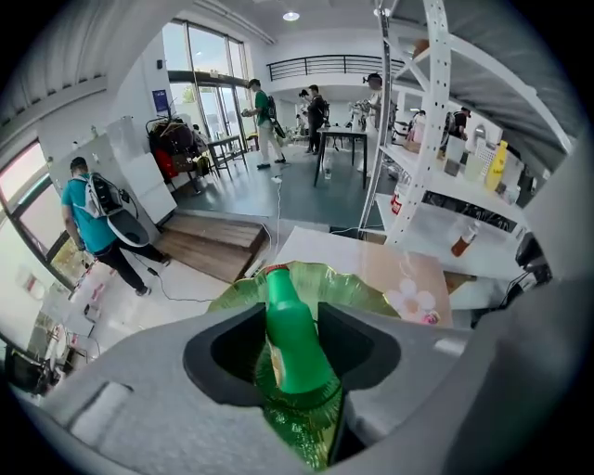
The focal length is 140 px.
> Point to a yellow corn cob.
This photo doesn't show any yellow corn cob.
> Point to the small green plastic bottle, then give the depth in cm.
(297, 339), 8 centimeters
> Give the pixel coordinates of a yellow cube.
No yellow cube in view, so I can't say.
